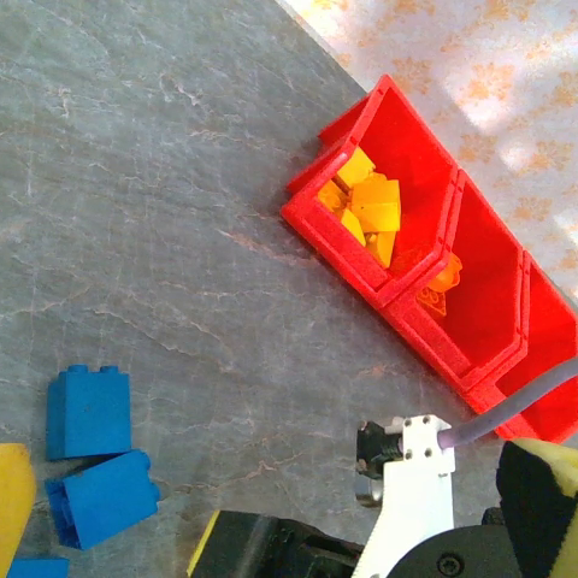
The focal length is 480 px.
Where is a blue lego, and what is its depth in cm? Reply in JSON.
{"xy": [87, 418], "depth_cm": 22.2}
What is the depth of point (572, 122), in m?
0.579
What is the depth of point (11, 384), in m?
0.236
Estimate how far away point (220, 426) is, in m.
0.301
